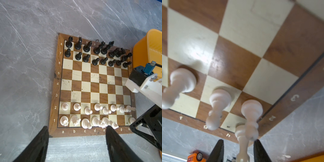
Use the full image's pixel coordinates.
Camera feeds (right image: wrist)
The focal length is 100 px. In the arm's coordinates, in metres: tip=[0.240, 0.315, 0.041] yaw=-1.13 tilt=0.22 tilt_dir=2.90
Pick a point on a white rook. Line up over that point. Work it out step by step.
White rook: pixel (242, 149)
Going straight down, the gripper lands at: (239, 133)
Error right in the image ≈ 0.005 m
Error up in the image ≈ 0.014 m (measured parallel to the ground, though from here the point appears below the landing spot)
Image right, in the arm's axes = (cos(yaw), sin(yaw)) = (cos(-1.13), sin(-1.13)) = (0.427, -0.904)
Image up, in the arm's axes = (-sin(yaw), cos(yaw)) = (0.904, 0.427)
Move = error right × image right + error up × image up = 0.005 × (0.427, -0.904) + 0.014 × (0.904, 0.427) = (0.015, 0.001) m
Goal = tip + move = (0.240, 0.315) + (0.015, 0.001) = (0.255, 0.316) m
Distance to move = √(0.015² + 0.001²) = 0.015 m
Lined up before moving (within 0.02 m)? 0.015 < 0.02, so yes
